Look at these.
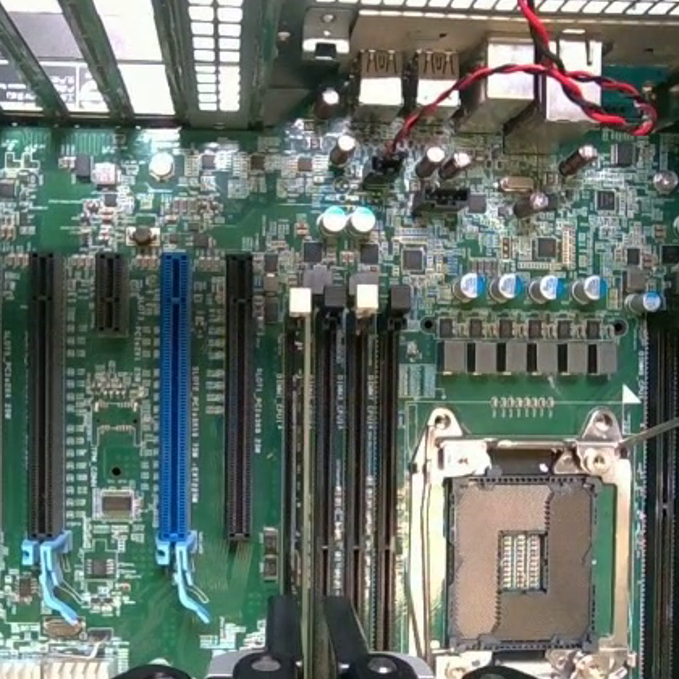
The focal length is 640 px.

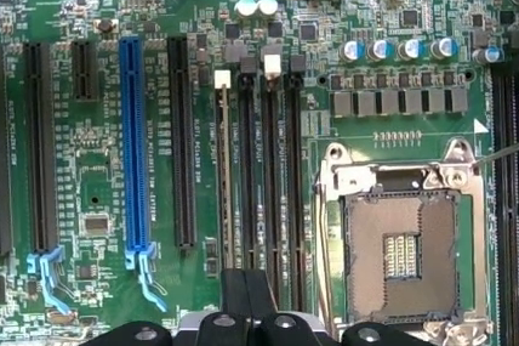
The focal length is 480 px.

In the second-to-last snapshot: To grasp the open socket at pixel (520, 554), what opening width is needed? 0.050 metres
